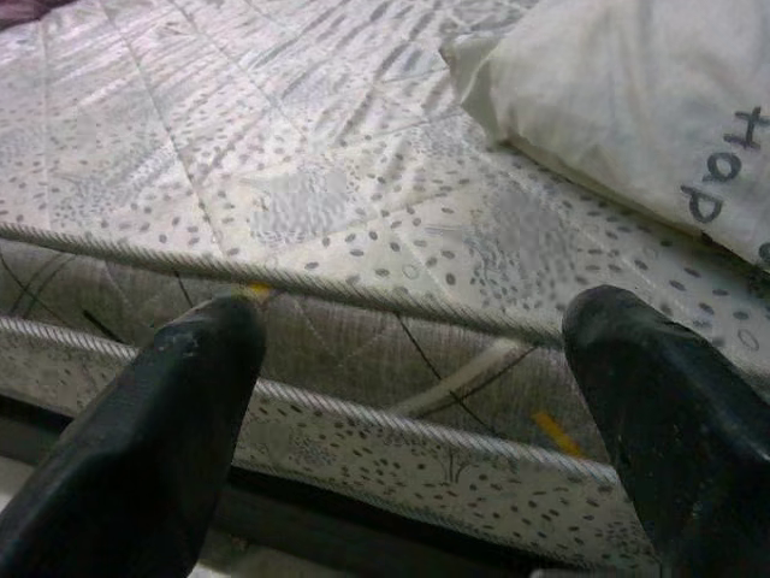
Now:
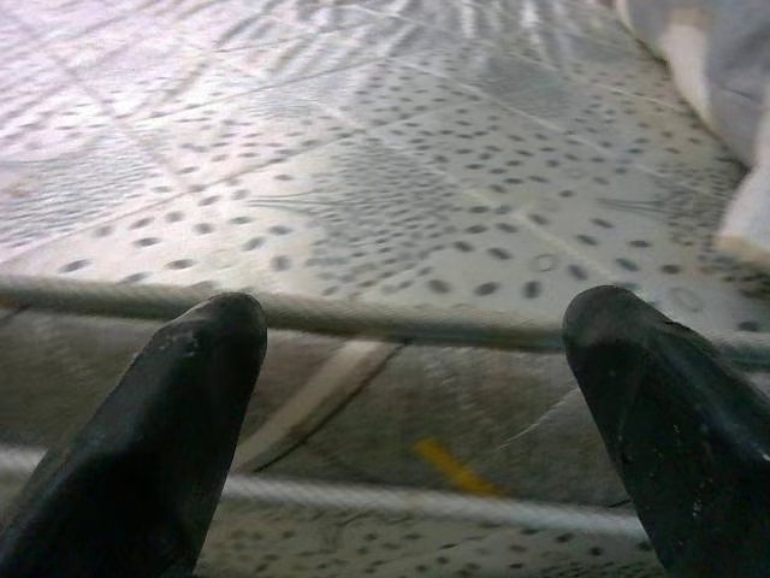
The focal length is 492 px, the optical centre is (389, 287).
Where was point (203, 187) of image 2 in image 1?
[389, 212]
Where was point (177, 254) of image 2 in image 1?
[378, 265]
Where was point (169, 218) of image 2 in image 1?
[368, 236]
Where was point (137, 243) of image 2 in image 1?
[350, 253]
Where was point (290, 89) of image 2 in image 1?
[443, 127]
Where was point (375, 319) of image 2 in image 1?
[518, 327]
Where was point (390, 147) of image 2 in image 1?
[527, 190]
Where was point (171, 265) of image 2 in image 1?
[376, 272]
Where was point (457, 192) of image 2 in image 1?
[579, 235]
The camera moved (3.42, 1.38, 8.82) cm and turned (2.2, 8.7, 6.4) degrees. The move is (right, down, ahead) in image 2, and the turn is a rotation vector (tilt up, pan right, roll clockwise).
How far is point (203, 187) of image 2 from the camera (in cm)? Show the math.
Match in image 1: (389, 212)
Lens distortion: small
With the camera's turn undone = (389, 212) rotated by (-2.2, -8.7, -6.4) degrees = (307, 235)
Shift in x = 307 − 203 = 104 px
Pixels from centre = 307 − 389 = -82 px
Depth = (focal length × move right − pixels from centre × move ahead) ÷ shift = (492 × 3.42 − (-82) × 8.82) ÷ 104 = (1682.64 − (-723.24)) ÷ 104 = 2405.88 ÷ 104 = 23.1 cm
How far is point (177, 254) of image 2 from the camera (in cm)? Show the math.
Match in image 1: (378, 265)
Lens distortion: small
With the camera's turn undone = (378, 265) rotated by (-2.2, -8.7, -6.4) degrees = (301, 289)
Shift in x = 301 − 177 = 124 px
Pixels from centre = 301 − 389 = -88 px
Depth = (focal length × move right − pixels from centre × move ahead) ÷ shift = (492 × 3.42 − (-88) × 8.82) ÷ 124 = (1682.64 − (-776.16)) ÷ 124 = 2458.8 ÷ 124 = 19.8 cm
